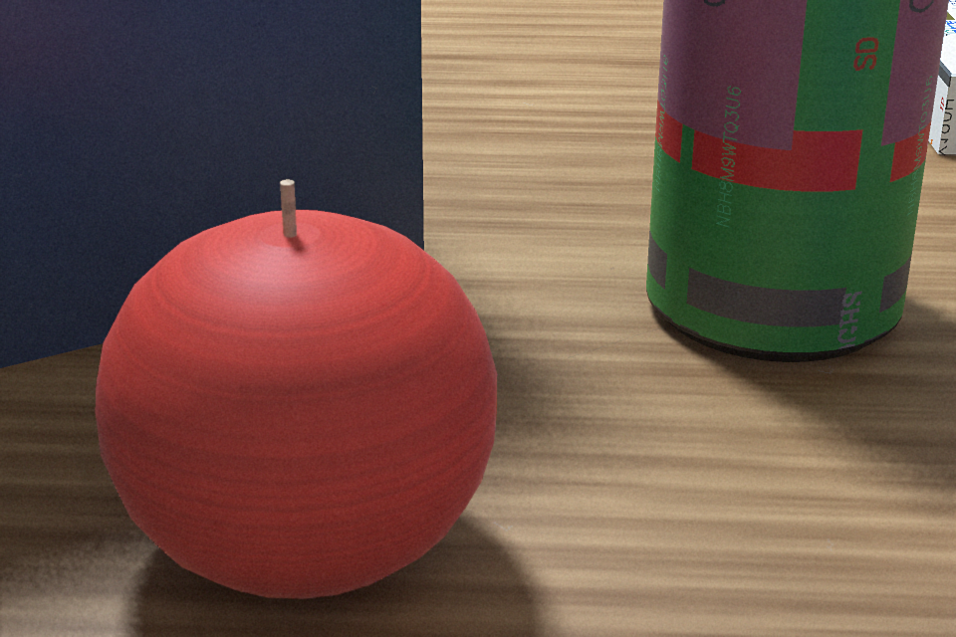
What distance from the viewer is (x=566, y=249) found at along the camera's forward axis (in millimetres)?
445

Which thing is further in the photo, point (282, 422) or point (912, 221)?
point (912, 221)

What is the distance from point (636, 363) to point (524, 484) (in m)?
0.060

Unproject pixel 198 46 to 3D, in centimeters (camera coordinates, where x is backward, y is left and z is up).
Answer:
(-37.5, 6.6, 6.5)

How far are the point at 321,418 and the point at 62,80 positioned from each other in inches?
5.44

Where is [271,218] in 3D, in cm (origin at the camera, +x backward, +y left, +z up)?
(-29.4, 3.9, 1.9)

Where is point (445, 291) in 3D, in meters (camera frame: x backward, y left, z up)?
(-0.289, 0.006, 0.005)

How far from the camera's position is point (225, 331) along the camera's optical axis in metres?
0.268

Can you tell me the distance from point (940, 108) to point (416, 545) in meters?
0.291

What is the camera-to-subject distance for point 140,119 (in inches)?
14.76

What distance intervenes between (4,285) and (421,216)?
112 mm

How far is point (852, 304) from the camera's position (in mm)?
379

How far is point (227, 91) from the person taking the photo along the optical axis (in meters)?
0.383

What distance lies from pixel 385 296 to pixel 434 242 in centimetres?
17.3

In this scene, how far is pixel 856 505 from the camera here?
33.3 centimetres

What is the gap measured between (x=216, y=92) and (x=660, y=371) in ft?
0.417

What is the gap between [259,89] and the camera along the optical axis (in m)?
0.387

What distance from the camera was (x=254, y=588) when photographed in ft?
0.932

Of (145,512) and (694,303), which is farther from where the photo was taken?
(694,303)

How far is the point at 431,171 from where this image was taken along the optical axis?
0.495m
